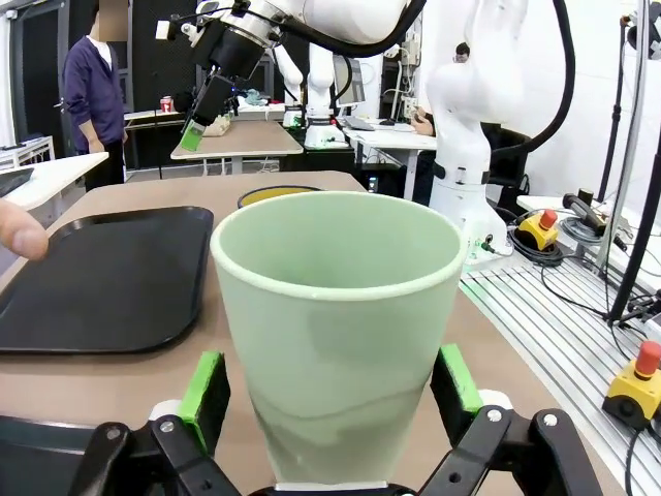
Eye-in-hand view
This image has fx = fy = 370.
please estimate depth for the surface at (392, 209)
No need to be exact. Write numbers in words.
thirteen centimetres
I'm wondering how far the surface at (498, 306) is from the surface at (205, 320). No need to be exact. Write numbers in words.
fifty-two centimetres
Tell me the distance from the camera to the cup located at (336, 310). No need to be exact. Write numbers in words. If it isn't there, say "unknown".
eight centimetres
